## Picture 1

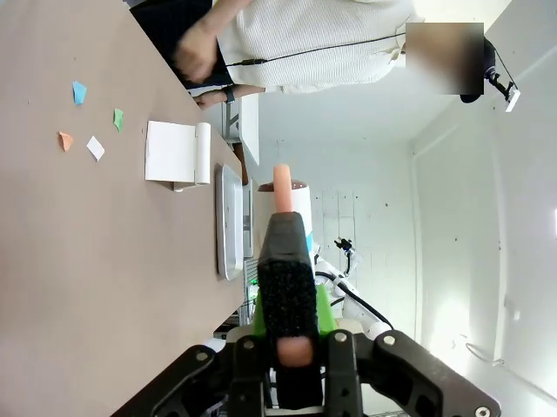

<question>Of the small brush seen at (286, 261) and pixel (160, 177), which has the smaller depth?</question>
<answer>That would be the small brush seen at (286, 261).</answer>
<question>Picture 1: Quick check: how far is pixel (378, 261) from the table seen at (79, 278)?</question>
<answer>I get 418.6 cm.</answer>
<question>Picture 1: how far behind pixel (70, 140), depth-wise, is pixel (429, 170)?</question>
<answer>Pixel (429, 170) sits 325.4 cm further back.</answer>
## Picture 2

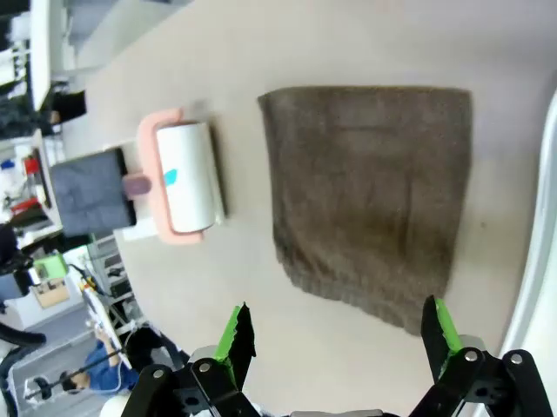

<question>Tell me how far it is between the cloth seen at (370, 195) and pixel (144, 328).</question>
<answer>Around 235.1 cm.</answer>
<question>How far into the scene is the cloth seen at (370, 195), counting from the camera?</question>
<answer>Approximately 20.5 cm.</answer>
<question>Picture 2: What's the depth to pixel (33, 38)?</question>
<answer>It's about 107.4 cm away.</answer>
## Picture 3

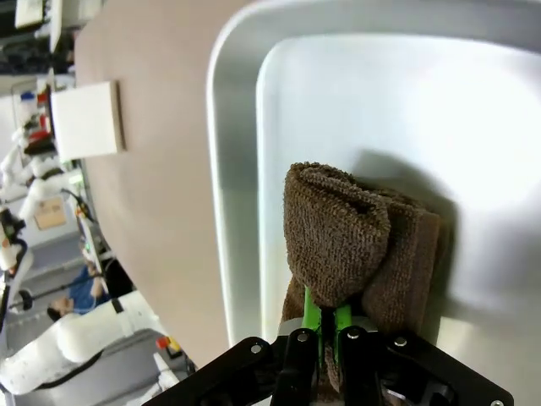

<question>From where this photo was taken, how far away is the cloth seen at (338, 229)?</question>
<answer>Roughly 10.5 cm from the viewpoint.</answer>
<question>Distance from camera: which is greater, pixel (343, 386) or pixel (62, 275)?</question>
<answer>Pixel (62, 275) is more distant.</answer>
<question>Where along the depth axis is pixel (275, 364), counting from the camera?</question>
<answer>9.8 cm or so.</answer>
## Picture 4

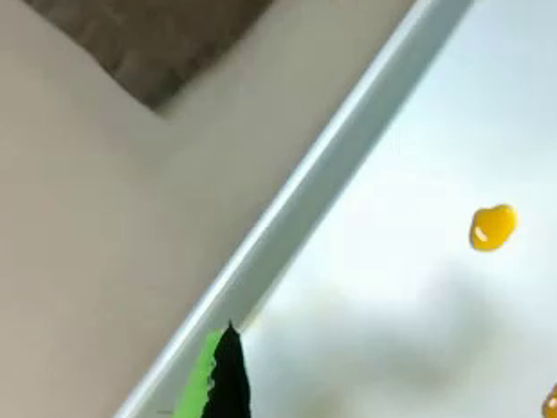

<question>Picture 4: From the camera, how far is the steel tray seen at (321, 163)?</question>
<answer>Approximately 22.6 cm.</answer>
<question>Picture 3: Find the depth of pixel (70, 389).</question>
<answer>I'd say 262.1 cm.</answer>
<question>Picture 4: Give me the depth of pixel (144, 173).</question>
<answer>About 24.9 cm.</answer>
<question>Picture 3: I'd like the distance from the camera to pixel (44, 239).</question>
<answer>Approximately 435.3 cm.</answer>
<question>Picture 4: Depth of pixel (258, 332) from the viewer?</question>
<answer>Estimated at 24.3 cm.</answer>
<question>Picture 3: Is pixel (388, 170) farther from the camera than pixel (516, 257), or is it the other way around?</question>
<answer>That's pixel (388, 170).</answer>
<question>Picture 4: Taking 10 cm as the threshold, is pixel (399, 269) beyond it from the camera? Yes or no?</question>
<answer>yes</answer>
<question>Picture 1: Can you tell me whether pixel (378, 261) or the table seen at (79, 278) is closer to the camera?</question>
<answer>Pretty sure it's the table seen at (79, 278).</answer>
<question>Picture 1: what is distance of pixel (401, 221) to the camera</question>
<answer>It's 410.4 cm away.</answer>
